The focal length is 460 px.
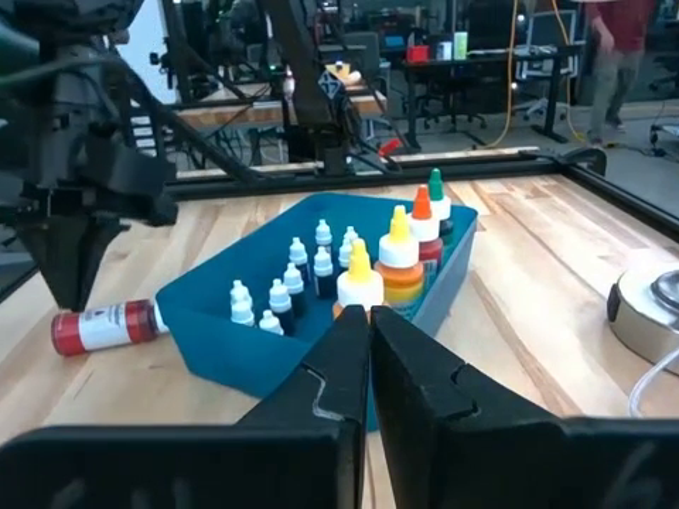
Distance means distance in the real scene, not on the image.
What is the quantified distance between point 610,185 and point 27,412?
695mm

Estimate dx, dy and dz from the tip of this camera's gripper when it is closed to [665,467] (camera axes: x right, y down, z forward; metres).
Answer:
(0.017, -0.002, -0.074)

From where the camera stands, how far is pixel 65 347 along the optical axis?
1.194 feet

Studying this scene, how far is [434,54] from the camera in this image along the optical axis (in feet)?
10.534

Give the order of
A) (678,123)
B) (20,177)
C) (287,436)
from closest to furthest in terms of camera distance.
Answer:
1. (287,436)
2. (20,177)
3. (678,123)

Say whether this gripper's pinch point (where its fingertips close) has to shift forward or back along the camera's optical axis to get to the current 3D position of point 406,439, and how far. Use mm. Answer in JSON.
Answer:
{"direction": "back", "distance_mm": 32}

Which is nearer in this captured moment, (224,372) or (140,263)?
(224,372)

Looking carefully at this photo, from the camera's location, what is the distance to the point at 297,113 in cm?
69.0

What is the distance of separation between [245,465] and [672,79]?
195.31 inches

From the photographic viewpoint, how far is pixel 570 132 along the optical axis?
11.762 feet

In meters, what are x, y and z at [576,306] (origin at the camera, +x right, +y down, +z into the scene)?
(0.206, 0.045, 0.403)

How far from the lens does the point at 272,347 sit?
0.281 m

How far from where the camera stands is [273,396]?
0.066 meters

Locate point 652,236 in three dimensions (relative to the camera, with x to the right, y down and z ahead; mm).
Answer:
(348, -20, 515)

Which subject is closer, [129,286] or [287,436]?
[287,436]

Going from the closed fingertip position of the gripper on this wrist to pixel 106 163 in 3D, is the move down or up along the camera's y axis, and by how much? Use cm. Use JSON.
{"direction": "up", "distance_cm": 8.3}

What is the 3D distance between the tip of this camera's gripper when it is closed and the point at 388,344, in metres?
0.024

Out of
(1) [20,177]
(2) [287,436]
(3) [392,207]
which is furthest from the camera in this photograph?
(3) [392,207]

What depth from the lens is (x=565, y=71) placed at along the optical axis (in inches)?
143.88

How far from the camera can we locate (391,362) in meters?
0.084

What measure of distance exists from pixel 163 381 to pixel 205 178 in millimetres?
473

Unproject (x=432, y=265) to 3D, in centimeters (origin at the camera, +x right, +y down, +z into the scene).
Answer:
(6.8, 0.8, 34.1)

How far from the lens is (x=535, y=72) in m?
3.594

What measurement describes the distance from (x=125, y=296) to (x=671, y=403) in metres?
0.464

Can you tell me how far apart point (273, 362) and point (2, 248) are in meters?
2.311

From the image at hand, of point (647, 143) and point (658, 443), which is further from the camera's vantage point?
point (647, 143)

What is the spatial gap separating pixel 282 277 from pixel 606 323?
27.6 cm
